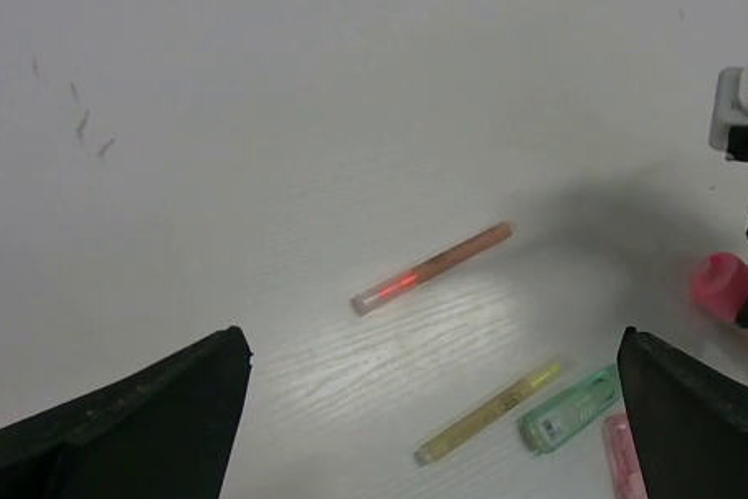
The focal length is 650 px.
[request] Find the left/right offset of the pink cap located at (x=724, y=280) relative to the tips of the gripper. [inches]
[reply] right: 8
[request] can u tell if the yellow-green pen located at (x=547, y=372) is left or right of gripper
[reply] right
[request] how far ahead of the gripper tips is the pink cap located at (x=724, y=280) along its axis
[inches]
[reply] 8
